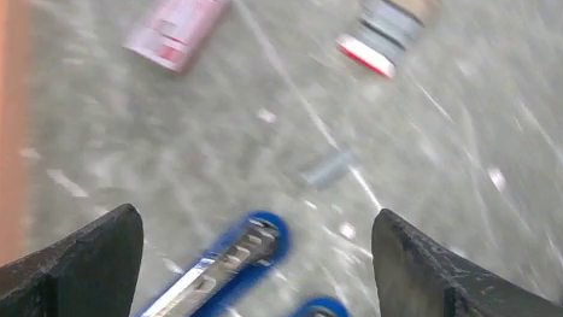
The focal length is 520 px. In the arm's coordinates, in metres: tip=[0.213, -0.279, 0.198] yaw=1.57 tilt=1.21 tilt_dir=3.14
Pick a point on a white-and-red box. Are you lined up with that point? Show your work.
White-and-red box: pixel (166, 39)
Spot straight below the gripper: (265, 279)
Gap right in the picture ≈ -0.072 m
Gap up in the picture ≈ 0.163 m
Picture right, in the arm's axes = (cos(yaw), sin(yaw)) = (cos(1.57), sin(1.57)) = (0.001, 1.000)
Picture up, in the arm's axes = (-sin(yaw), cos(yaw)) = (-1.000, 0.001)
Move = gap right · picture right + gap up · picture up = -0.072 · (0.001, 1.000) + 0.163 · (-1.000, 0.001) = (-0.163, -0.072) m
New position = tip + move = (0.213, -0.279) + (-0.163, -0.072) = (0.050, -0.351) m
Length of the move = √((-0.163)² + (-0.072)²) = 0.178 m
Lined up (within 0.02 m)? 0.178 ≥ 0.02, so no
